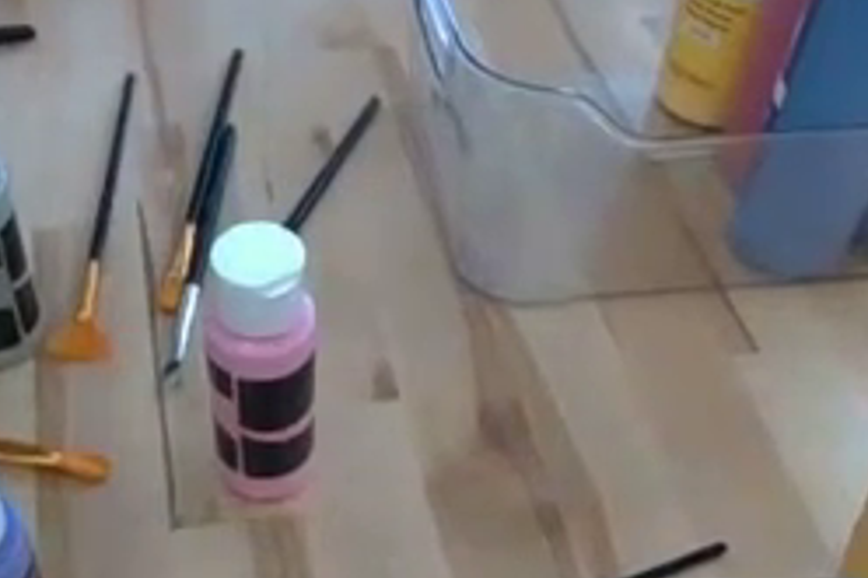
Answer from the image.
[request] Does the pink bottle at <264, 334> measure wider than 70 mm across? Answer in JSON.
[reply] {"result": false}
